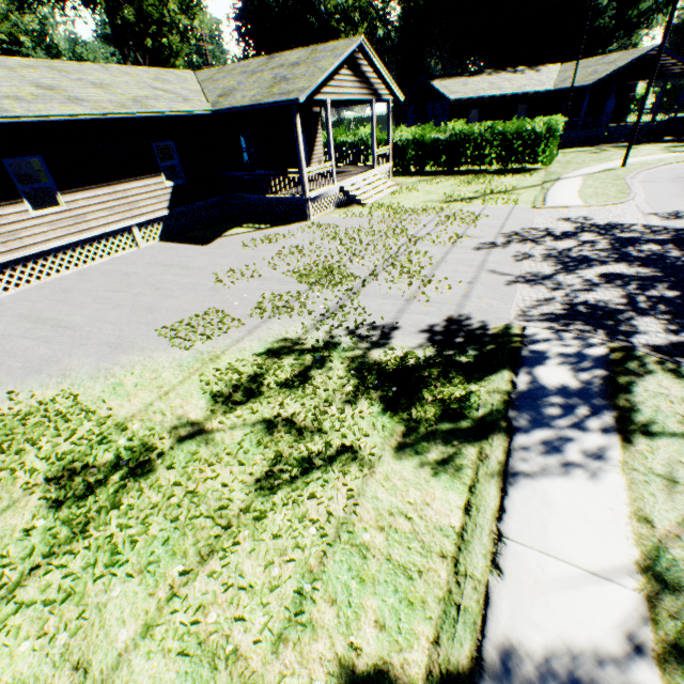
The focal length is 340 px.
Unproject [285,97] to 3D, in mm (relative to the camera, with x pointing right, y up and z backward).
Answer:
(-2073, 9021, -12633)

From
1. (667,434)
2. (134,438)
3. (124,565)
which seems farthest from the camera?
(134,438)

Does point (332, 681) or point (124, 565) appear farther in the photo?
point (124, 565)

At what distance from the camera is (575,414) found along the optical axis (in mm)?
4590

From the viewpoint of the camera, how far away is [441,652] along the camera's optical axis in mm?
2713

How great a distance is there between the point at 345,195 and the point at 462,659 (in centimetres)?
1753

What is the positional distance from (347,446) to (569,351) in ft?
13.5

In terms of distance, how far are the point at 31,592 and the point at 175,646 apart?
172cm

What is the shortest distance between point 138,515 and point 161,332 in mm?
4645

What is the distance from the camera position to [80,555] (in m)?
3.62

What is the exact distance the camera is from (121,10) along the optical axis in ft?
93.5

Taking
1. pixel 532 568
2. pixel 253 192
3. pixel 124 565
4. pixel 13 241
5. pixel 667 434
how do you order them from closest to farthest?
pixel 532 568, pixel 124 565, pixel 667 434, pixel 13 241, pixel 253 192

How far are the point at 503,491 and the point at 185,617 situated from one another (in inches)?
133

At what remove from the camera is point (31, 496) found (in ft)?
14.2

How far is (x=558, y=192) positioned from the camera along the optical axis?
15.5m

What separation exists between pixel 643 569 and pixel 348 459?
2.98m

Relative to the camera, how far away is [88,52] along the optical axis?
191 ft

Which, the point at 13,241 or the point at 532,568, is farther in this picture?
the point at 13,241

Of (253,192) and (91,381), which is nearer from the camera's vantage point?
(91,381)

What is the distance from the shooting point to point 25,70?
12.4 meters

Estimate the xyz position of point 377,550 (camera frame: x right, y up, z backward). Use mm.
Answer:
(361, -2106, -3447)

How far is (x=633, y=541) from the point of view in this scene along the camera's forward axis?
10.6ft

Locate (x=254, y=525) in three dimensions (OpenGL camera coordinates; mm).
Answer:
(-951, -2001, -3734)
